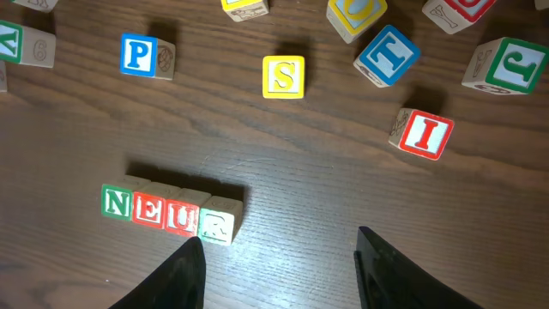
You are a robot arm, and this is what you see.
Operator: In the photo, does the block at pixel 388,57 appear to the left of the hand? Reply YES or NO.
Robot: NO
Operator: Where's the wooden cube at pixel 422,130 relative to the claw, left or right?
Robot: right
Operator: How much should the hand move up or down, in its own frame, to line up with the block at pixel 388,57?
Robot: up by 5.2 cm
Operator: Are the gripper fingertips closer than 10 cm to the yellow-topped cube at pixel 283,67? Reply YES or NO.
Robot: NO
